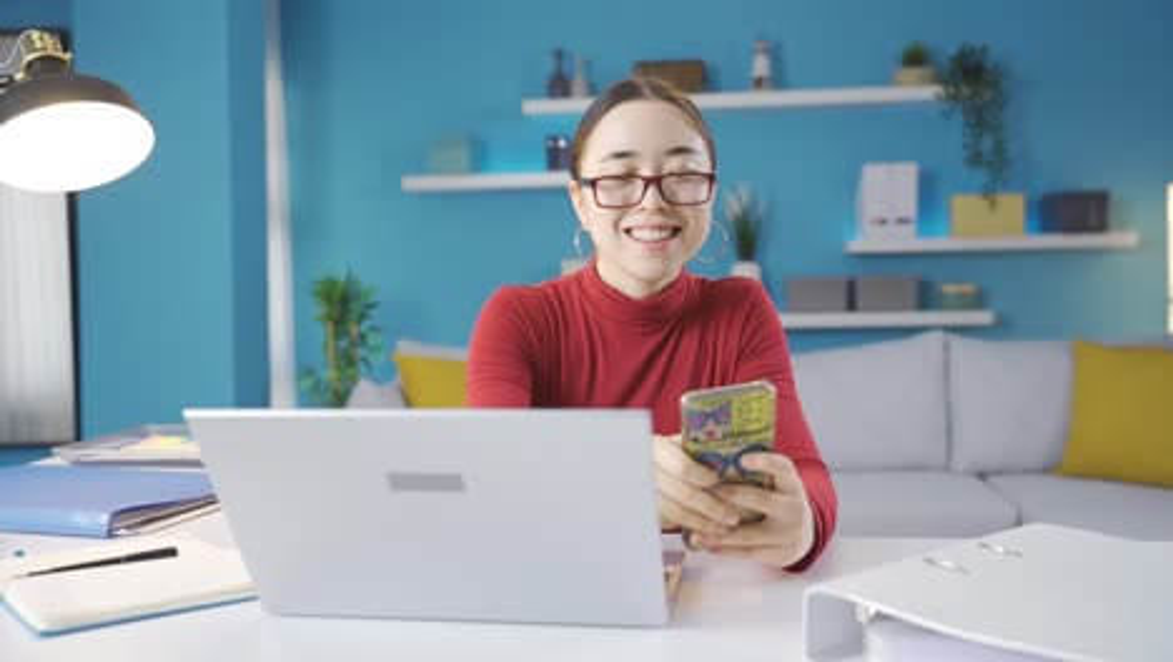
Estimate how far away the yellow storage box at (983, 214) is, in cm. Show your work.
Edge pixels: (950, 216), (1025, 214)
Physical span across the line of sight: about 27.9 cm
Span in pixels = sqrt((1025 - 950)^2 + (216 - 214)^2) = 75 px
Focal length: about 1120 px
Distance from the camera = focal length * physical span / span in pixels = 1120 * 27.9 / 75 = 416.6 cm
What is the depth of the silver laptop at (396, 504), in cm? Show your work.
Edge pixels: (221, 510), (656, 516)
Physical span across the line of sight: about 33.8 cm
Span in pixels = sqrt((656 - 221)^2 + (516 - 510)^2) = 435 px
Distance from the camera = focal length * physical span / span in pixels = 1120 * 33.8 / 435 = 87.0 cm
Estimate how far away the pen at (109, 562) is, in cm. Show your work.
Edge pixels: (28, 572), (178, 550)
Physical span across the line of sight: about 16.0 cm
Span in pixels = sqrt((178 - 28)^2 + (572 - 550)^2) = 152 px
Distance from the camera = focal length * physical span / span in pixels = 1120 * 16.0 / 152 = 117.9 cm
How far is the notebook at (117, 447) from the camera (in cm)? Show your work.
Edge pixels: (52, 449), (198, 449)
Physical span across the line of sight: about 23.5 cm
Span in pixels = 198 - 52 = 146 px
Distance from the camera = focal length * physical span / span in pixels = 1120 * 23.5 / 146 = 180.3 cm
